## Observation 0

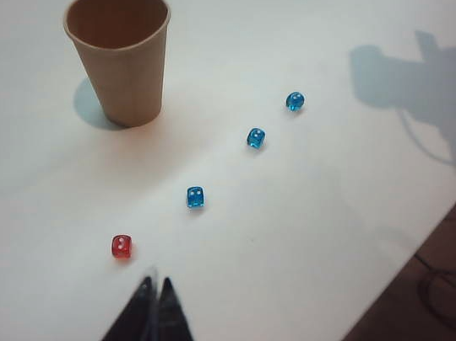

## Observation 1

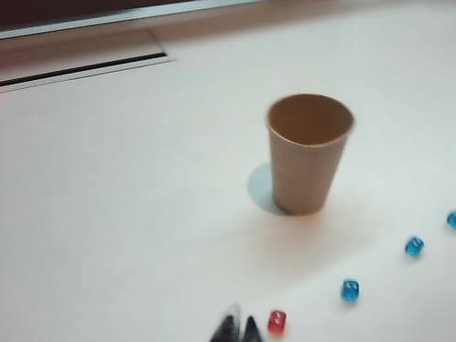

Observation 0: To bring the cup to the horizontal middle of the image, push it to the right.
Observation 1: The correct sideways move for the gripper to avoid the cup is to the left.
